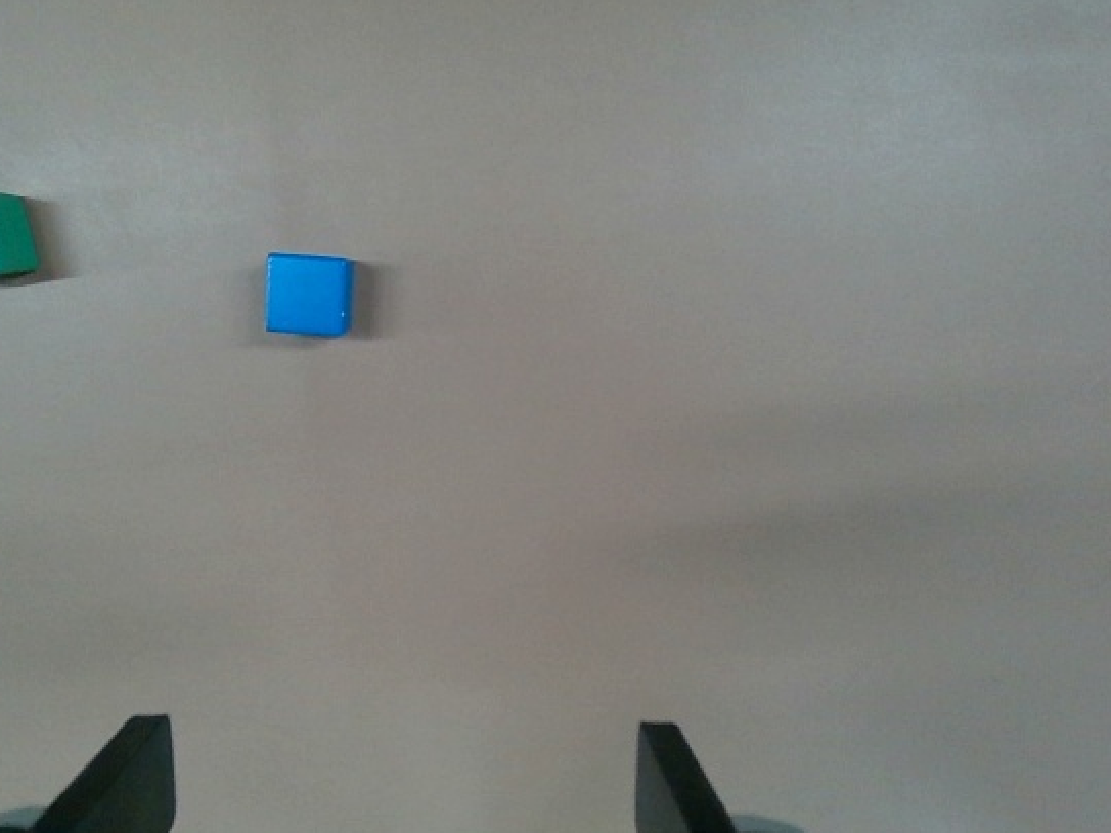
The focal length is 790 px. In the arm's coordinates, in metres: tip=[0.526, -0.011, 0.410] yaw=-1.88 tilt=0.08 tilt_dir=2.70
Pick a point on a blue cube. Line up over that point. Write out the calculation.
Blue cube: pixel (307, 293)
Going straight down, the gripper lands at: (450, 425)
Error right in the image ≈ -0.087 m
Error up in the image ≈ 0.093 m
Image right, in the arm's axes = (cos(yaw), sin(yaw)) = (cos(-1.88), sin(-1.88)) = (-0.304, -0.953)
Image up, in the arm's axes = (-sin(yaw), cos(yaw)) = (0.953, -0.304)
Move = error right * image right + error up * image up = -0.087 * (-0.304, -0.953) + 0.093 * (0.953, -0.304) = (0.115, 0.055) m
Target = tip + move = (0.526, -0.011) + (0.115, 0.055) = (0.641, 0.044) m
Length of the move = sqrt(0.115^2 + 0.055^2) = 0.127 m
Lined up before the move (within 0.02 m)? 0.127 >= 0.02, so no
